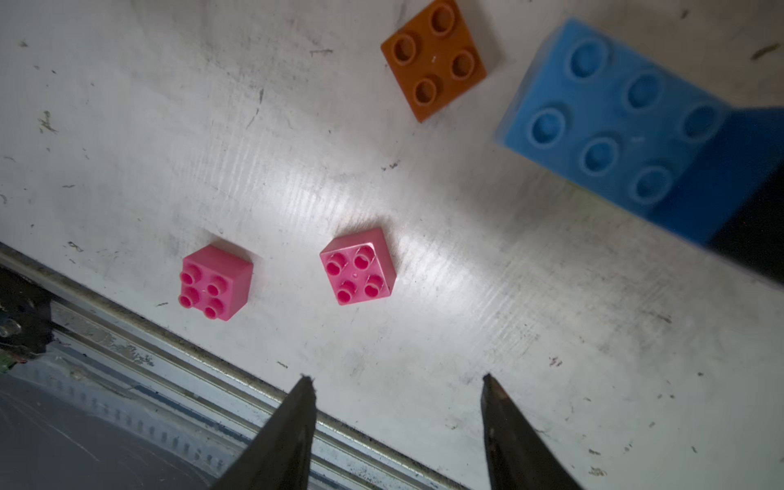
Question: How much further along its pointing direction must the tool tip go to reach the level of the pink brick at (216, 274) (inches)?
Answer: 2.9in ahead.

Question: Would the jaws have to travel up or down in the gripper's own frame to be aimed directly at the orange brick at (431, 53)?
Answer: It's up.

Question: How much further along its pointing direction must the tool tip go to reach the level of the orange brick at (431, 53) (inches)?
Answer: 2.7in ahead.

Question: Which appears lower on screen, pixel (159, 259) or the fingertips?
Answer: In the 2D image, the fingertips appear lower than pixel (159, 259).

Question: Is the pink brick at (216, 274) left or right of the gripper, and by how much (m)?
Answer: Roughly 0.109m left.

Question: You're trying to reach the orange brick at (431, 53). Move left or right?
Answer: The orange brick at (431, 53)? right.

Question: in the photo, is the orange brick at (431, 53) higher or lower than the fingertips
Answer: In the photo, the orange brick at (431, 53) appears higher than the fingertips.

